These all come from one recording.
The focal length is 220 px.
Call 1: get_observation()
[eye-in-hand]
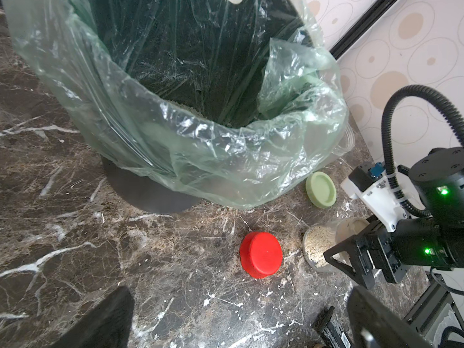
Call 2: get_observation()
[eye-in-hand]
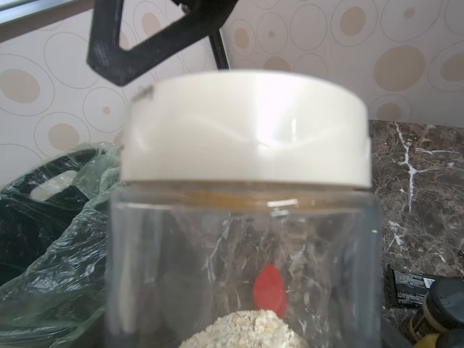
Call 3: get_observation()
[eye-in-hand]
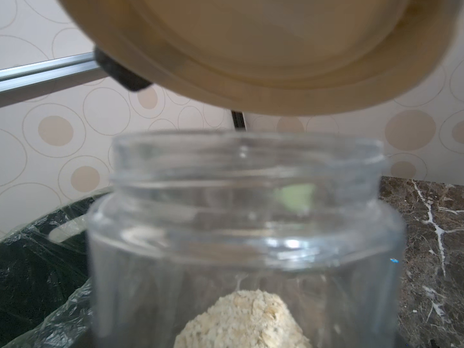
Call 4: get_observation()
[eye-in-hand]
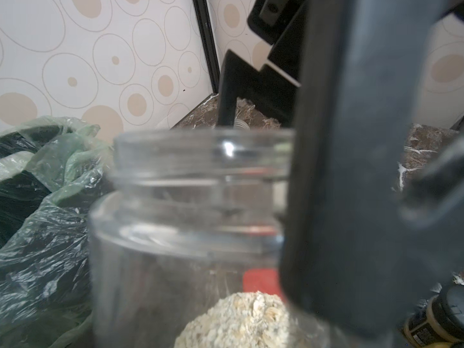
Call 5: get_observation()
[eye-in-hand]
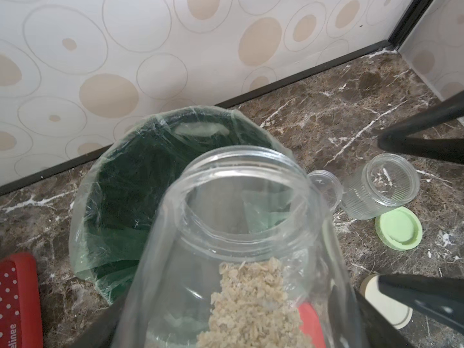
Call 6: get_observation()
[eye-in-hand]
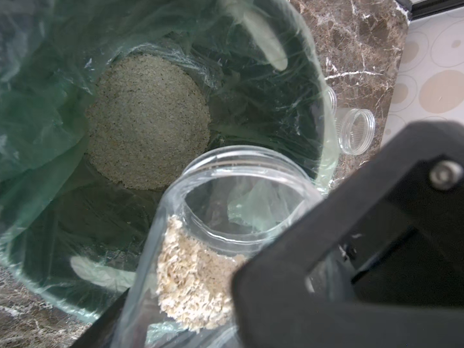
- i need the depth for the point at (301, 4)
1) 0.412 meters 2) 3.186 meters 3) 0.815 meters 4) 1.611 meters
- 1
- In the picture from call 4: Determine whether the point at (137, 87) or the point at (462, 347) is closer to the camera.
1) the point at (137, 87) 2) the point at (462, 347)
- 2
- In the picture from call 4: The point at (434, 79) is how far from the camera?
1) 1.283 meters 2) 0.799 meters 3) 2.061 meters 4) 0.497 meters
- 4
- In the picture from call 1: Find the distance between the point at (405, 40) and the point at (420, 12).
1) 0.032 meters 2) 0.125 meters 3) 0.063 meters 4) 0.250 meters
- 3
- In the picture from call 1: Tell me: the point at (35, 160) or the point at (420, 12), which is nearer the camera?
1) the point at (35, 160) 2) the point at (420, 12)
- 1
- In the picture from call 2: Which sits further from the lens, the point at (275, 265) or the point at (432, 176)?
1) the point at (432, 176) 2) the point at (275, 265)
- 1
